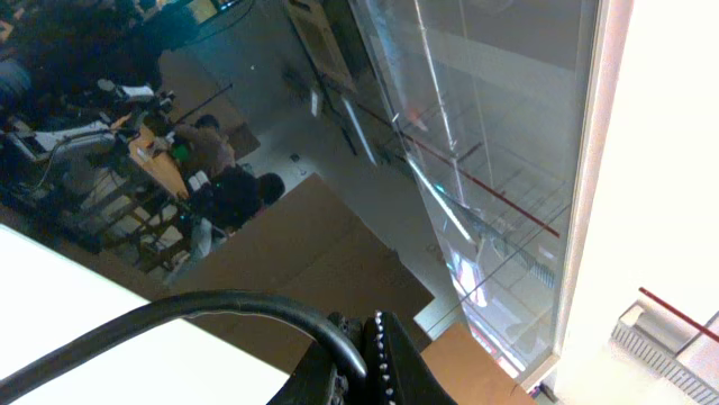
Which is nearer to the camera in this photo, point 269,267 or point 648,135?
point 269,267

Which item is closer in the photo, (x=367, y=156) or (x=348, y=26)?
(x=348, y=26)

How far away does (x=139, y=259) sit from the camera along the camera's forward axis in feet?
1.637

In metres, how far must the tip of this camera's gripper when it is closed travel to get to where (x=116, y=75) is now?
0.446

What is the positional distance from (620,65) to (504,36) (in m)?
0.256

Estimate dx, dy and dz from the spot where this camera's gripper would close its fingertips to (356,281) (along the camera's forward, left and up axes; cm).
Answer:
(69.4, 1.1, -13.6)

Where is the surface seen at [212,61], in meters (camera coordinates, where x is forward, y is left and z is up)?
(0.459, 0.189, 0.179)

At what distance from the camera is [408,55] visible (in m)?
1.018

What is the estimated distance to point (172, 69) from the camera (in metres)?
0.435

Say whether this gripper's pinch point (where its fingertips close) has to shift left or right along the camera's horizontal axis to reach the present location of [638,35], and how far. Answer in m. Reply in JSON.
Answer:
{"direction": "right", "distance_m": 0.544}

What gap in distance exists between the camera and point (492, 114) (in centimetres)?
107.8

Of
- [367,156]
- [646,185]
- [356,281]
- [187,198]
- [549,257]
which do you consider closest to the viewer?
[187,198]

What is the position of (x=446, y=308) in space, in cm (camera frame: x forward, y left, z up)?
(108.7, -25.1, -31.4)

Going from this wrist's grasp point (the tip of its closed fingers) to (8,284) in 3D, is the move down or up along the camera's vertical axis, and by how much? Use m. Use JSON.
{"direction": "down", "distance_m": 0.047}

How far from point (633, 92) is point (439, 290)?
2.188 feet

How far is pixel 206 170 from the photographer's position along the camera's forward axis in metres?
0.508

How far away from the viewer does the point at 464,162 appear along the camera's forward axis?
1.322m

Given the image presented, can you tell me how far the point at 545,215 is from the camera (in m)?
1.299

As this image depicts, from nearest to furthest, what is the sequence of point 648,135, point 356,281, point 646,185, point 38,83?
point 38,83, point 356,281, point 648,135, point 646,185

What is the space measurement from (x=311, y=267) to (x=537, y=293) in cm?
142.5

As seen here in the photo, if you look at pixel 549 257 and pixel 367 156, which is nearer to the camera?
pixel 367 156

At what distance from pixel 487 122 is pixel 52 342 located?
109.6 centimetres

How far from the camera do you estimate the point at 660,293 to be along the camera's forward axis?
221.4cm

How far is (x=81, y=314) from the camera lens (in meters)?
0.423

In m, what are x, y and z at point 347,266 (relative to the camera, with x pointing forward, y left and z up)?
(0.754, 0.030, -0.129)

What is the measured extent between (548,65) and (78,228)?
0.963m

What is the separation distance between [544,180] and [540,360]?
5.408 ft
